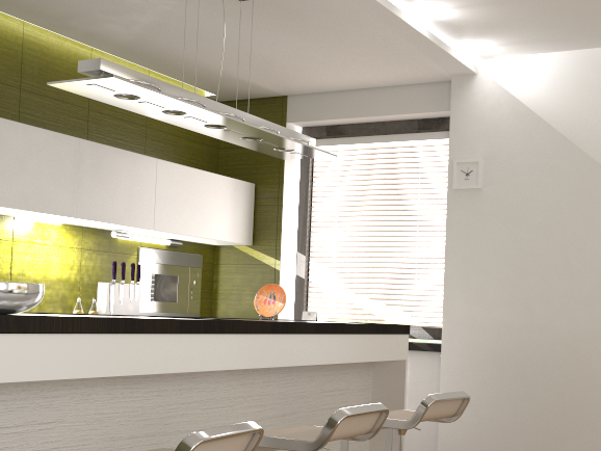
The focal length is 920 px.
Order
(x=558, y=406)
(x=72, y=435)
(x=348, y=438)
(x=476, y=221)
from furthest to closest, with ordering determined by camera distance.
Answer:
(x=476, y=221) > (x=558, y=406) > (x=348, y=438) > (x=72, y=435)

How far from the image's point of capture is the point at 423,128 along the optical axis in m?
6.06

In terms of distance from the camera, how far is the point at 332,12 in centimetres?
465

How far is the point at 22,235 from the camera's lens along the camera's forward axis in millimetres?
5107

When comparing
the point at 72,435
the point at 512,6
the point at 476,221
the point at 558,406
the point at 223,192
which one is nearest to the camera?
the point at 72,435

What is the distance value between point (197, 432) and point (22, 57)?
132 inches

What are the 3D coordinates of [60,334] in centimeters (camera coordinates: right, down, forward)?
(-74, 34, 286)

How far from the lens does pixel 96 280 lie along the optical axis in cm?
559

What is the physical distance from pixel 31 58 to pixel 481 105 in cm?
261

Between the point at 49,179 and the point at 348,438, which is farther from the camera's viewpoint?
the point at 49,179

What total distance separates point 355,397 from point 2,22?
2751 millimetres

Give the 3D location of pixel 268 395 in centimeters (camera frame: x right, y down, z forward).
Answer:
(-15, 79, 424)

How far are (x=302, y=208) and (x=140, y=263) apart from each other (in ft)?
4.01

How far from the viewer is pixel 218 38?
5.19m

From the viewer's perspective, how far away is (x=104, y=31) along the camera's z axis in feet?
16.9

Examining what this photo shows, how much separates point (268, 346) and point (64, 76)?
2.39 meters

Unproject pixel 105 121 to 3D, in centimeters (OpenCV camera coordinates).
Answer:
(-118, -63, 569)

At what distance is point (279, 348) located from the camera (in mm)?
3941

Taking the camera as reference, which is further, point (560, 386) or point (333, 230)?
point (333, 230)

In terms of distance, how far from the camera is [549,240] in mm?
5284

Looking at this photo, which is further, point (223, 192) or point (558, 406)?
point (223, 192)

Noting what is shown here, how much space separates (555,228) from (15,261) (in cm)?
303

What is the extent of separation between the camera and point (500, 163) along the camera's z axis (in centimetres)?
548
